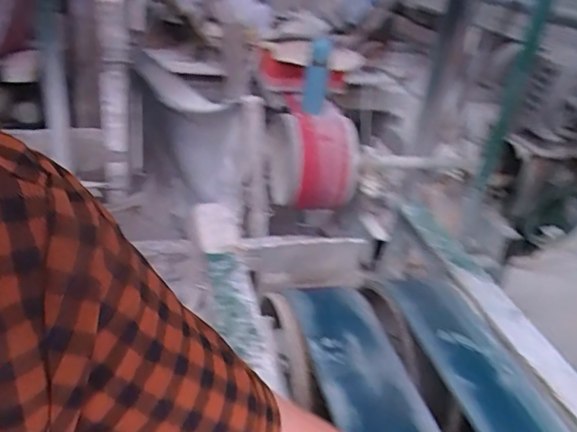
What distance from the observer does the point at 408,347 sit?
2.360 ft

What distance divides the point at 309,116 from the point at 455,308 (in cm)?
74.2

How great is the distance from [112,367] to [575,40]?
94.30 inches

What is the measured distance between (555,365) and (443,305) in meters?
0.17

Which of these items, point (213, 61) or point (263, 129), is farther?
point (213, 61)

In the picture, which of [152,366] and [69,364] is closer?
[69,364]

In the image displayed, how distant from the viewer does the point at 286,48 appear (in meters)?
1.36

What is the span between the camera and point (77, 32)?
1.68 meters

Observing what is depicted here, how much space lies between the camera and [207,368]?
0.23 m

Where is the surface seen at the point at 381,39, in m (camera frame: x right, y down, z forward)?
(0.361, -0.686, 1.961)

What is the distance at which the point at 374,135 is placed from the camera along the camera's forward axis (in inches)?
84.15

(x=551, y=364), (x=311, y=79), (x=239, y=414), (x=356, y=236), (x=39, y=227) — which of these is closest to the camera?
(x=39, y=227)

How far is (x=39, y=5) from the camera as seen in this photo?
137.8 cm

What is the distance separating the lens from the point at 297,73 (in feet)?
4.40

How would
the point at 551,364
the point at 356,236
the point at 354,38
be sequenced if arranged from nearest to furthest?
the point at 551,364 < the point at 356,236 < the point at 354,38

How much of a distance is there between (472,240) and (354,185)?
460mm

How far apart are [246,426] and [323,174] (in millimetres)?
1127

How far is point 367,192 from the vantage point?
1485 millimetres

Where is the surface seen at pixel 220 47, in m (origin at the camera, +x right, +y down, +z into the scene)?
(-0.237, -0.589, 1.760)

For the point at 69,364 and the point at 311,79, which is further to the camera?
the point at 311,79

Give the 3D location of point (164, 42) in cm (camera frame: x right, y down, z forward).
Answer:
(-46.4, -65.1, 188.6)

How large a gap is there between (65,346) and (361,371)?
0.51 meters

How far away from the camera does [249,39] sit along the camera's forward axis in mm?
1664
